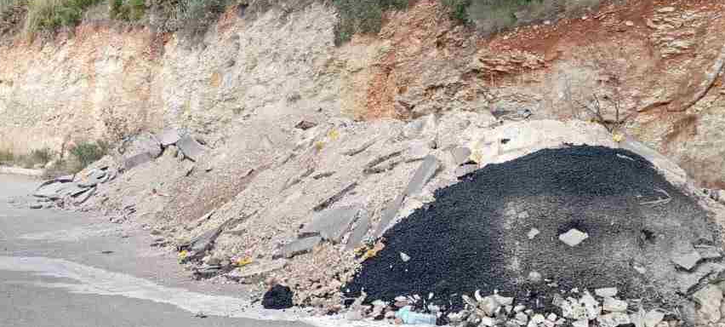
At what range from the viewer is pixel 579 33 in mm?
12813

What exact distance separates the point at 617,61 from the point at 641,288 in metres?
5.37

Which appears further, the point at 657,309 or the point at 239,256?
the point at 239,256

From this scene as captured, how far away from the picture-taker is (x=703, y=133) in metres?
10.8

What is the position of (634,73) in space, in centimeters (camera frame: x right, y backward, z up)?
(359, -1200, 119)

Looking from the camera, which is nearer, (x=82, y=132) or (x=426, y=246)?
(x=426, y=246)

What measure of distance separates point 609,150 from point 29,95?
74.2 feet

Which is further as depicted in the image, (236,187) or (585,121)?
(236,187)

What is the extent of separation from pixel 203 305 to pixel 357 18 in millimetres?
9220

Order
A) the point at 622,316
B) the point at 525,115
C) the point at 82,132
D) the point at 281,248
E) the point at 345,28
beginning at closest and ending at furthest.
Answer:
the point at 622,316, the point at 281,248, the point at 525,115, the point at 345,28, the point at 82,132

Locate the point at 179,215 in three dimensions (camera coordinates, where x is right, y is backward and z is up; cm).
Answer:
(-294, -1407, -83)

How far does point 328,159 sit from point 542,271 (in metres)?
4.89

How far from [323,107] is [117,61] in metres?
9.97

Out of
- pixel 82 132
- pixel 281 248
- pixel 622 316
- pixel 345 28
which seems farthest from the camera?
pixel 82 132

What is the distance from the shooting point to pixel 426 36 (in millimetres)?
15501

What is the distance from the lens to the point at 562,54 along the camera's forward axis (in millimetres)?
12907

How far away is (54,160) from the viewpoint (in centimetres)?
2575

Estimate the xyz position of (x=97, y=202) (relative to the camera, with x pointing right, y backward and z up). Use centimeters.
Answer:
(-512, -1686, -75)

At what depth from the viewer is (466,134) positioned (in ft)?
34.5

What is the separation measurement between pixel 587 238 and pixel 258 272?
11.9 feet

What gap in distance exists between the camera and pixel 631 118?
11810 millimetres

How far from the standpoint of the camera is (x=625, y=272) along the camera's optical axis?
768 centimetres

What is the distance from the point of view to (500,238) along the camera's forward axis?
26.7 feet
